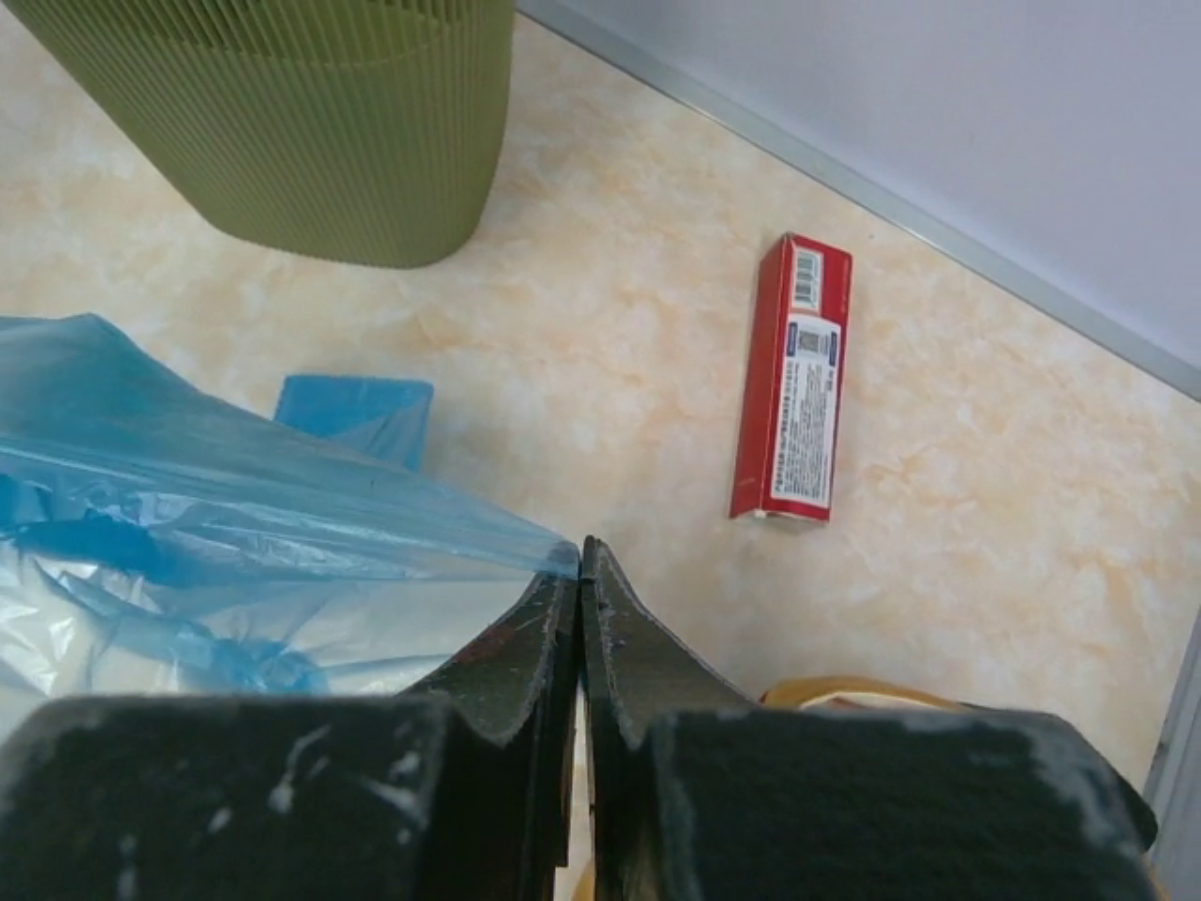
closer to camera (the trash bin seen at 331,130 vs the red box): the trash bin
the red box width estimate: 6 cm
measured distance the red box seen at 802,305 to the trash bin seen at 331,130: 29 cm
